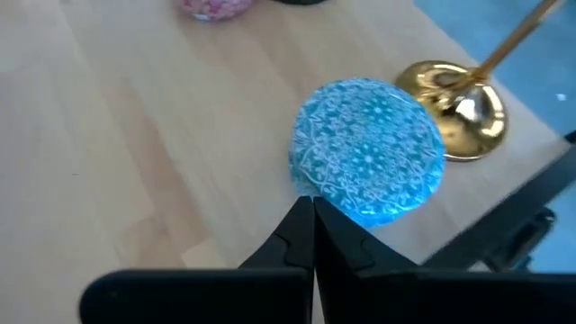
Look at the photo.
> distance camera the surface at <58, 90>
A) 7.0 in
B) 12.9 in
B) 12.9 in
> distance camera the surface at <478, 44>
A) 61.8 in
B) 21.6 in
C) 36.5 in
A) 61.8 in
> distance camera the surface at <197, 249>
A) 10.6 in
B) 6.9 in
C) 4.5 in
A) 10.6 in
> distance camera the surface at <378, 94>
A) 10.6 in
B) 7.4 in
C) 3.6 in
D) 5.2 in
D) 5.2 in
